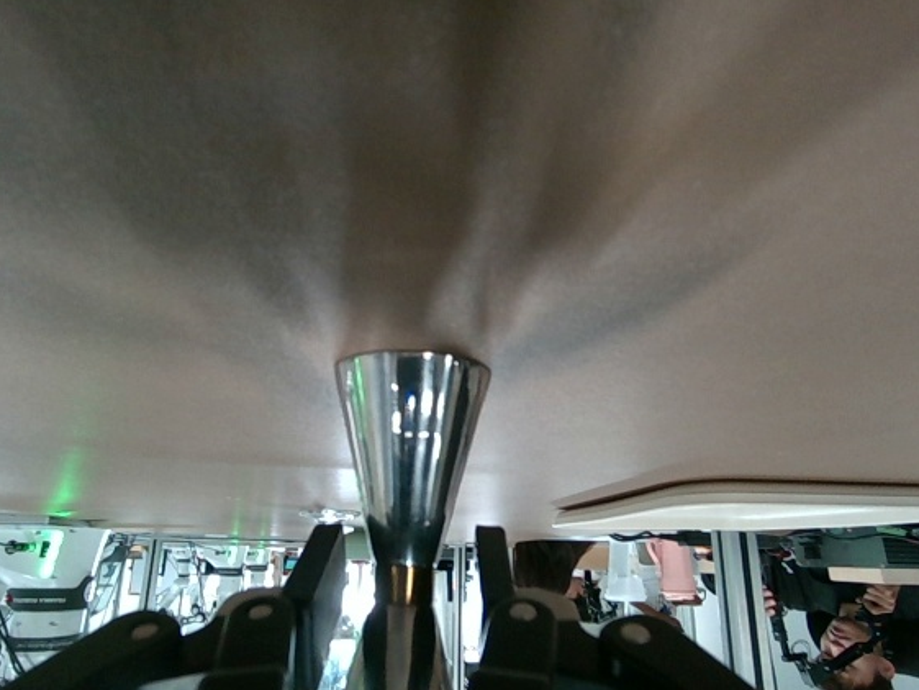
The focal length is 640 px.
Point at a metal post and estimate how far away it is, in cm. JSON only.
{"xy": [737, 559], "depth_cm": 76.3}
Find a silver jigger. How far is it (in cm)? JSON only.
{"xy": [410, 404], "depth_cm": 15.0}
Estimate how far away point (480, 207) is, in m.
0.086
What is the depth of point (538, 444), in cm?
26.2
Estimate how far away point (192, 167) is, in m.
0.078
